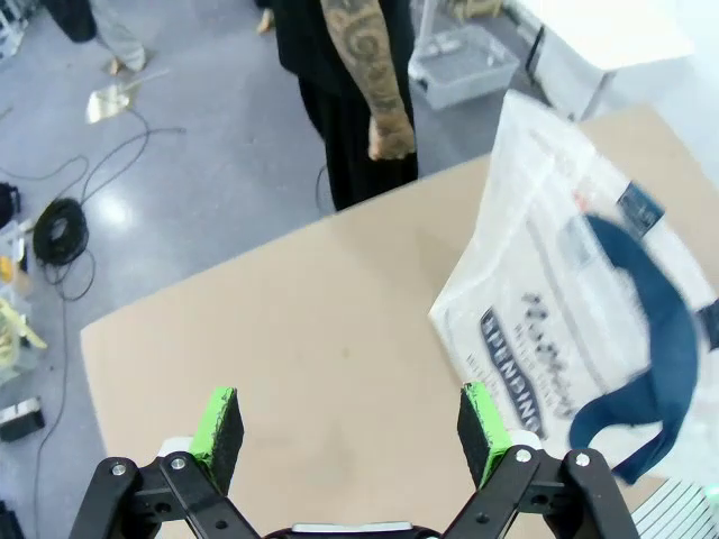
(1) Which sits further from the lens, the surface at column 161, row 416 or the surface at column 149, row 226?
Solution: the surface at column 149, row 226
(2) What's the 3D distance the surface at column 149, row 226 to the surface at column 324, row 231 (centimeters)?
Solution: about 129.6 cm
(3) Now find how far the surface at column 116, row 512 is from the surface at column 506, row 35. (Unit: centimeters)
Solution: about 268.2 cm
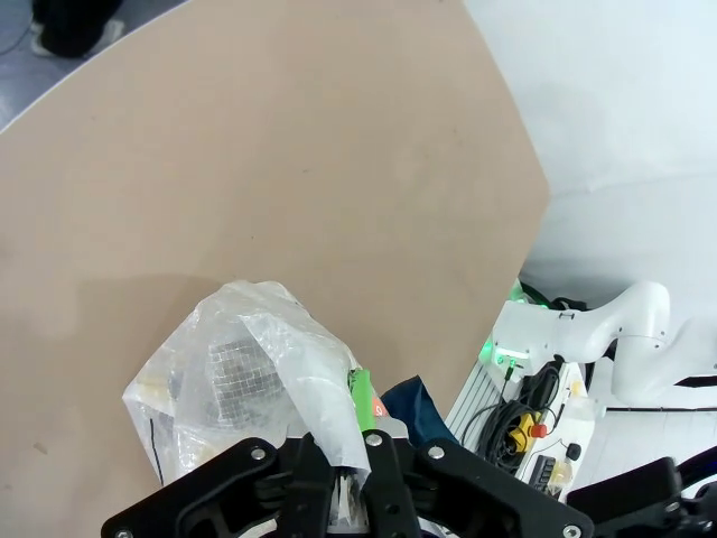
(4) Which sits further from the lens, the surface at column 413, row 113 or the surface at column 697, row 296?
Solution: the surface at column 697, row 296
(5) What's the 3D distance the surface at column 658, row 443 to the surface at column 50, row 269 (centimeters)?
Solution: about 260.0 cm
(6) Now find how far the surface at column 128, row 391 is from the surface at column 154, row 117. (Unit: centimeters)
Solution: about 21.7 cm
